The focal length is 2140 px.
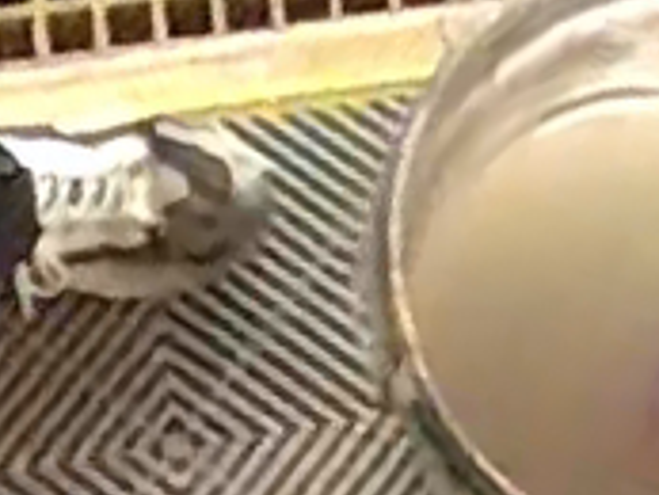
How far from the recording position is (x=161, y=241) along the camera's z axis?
1460 millimetres

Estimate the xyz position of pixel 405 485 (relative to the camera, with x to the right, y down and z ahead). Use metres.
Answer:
(0.051, 0.158, 1.434)

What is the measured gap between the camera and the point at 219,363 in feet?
4.786

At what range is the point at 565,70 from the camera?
135.4 centimetres

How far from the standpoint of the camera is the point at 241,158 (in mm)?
1515

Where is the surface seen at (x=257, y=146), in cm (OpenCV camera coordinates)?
(-5.2, -7.2, 153.1)

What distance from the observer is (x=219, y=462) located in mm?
1447

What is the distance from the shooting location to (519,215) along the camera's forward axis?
142.8 cm

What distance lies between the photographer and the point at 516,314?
4.693 ft

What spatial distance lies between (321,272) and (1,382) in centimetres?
22.6

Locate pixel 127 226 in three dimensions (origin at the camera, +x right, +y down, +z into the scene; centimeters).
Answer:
(-13.6, -1.4, 145.5)

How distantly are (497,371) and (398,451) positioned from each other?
0.085 metres

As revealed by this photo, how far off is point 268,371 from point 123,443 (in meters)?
0.108

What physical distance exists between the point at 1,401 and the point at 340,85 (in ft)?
1.121

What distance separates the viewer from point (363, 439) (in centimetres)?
144.9

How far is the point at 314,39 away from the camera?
161.3 centimetres
